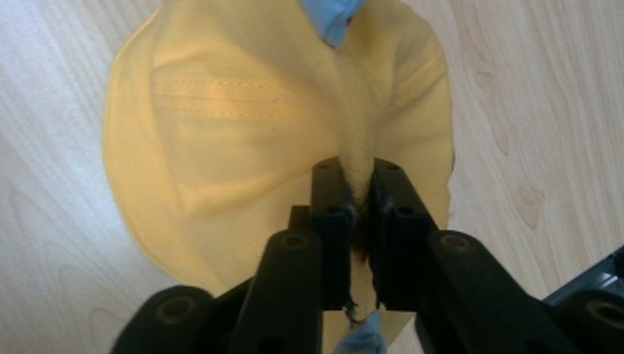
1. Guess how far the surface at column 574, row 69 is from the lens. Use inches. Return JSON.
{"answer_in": 10.2}
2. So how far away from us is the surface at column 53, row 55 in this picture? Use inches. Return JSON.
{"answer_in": 7.0}
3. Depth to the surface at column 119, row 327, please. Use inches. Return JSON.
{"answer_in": 8.0}
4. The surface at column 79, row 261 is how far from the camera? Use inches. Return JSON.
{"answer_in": 7.6}
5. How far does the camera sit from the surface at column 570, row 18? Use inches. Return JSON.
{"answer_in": 9.9}
